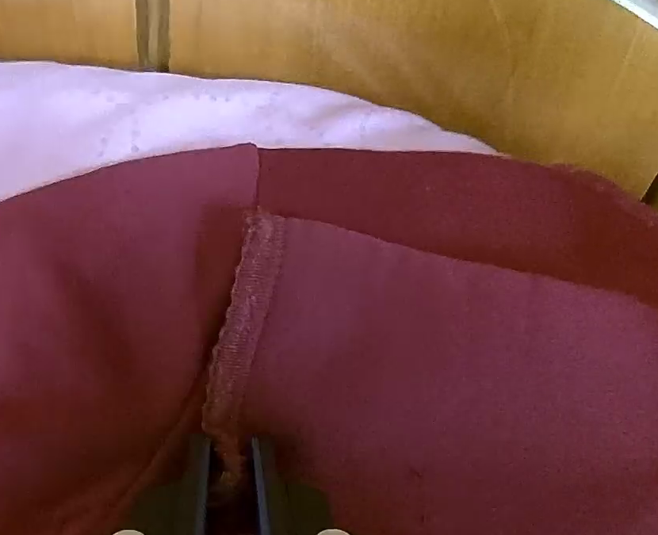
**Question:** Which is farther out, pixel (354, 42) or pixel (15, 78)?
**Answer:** pixel (354, 42)

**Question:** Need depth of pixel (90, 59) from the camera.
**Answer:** approx. 321 mm

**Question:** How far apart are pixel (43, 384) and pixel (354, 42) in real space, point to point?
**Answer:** approx. 275 mm

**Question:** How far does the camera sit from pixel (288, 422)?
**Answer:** approx. 119 mm

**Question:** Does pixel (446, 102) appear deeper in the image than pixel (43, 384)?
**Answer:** yes

